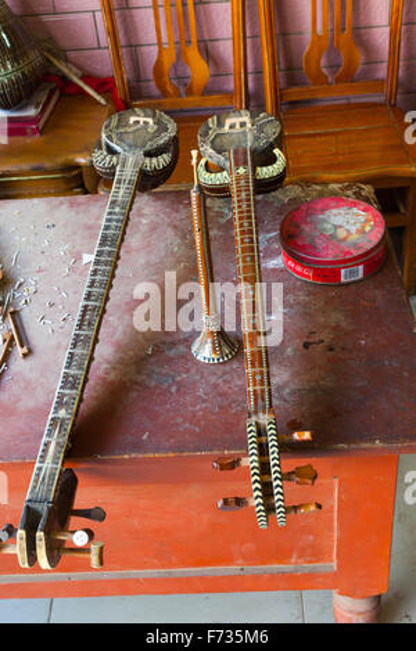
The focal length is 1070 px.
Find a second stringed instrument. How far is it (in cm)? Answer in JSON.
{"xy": [243, 176], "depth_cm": 192.8}
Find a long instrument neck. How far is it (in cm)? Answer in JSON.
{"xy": [85, 334], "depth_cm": 175.6}
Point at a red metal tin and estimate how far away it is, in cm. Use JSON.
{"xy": [333, 240], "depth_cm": 197.8}
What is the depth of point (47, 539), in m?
1.491
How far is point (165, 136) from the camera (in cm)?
207.7
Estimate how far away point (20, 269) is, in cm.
207.0
